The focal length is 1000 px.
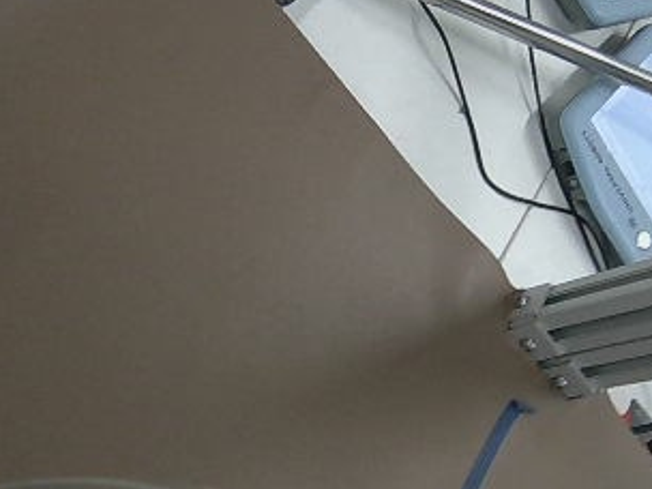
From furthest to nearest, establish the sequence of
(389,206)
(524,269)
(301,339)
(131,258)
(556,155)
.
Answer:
(556,155)
(524,269)
(389,206)
(301,339)
(131,258)

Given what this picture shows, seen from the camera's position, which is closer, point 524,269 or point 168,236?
point 168,236

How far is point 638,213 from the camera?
2.653 feet

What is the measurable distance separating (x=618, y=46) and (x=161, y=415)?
633 millimetres

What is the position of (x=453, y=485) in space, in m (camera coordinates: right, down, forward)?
(0.066, 0.125, 0.510)

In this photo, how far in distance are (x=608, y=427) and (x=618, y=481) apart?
0.03 meters

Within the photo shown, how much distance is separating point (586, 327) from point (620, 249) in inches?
10.66

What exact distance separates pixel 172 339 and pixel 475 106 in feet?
1.31

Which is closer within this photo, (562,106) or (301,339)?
(301,339)

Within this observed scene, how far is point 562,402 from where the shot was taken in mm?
574

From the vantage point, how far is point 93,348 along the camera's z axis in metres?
0.41

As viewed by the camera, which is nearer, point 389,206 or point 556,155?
point 389,206

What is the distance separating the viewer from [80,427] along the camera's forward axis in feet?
1.31

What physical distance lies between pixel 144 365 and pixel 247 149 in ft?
0.40

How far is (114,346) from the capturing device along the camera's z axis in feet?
1.37

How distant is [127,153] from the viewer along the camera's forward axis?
1.464 feet

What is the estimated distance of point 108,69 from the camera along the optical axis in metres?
0.45

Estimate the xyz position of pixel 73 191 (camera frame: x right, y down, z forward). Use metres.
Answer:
(-0.105, -0.022, 0.426)

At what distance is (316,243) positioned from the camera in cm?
49.7

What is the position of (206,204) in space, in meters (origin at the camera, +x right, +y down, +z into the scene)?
(-0.054, -0.018, 0.465)

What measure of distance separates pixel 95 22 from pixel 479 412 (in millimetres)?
276

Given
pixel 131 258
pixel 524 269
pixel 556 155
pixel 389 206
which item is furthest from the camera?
pixel 556 155

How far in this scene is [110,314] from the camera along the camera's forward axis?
422mm
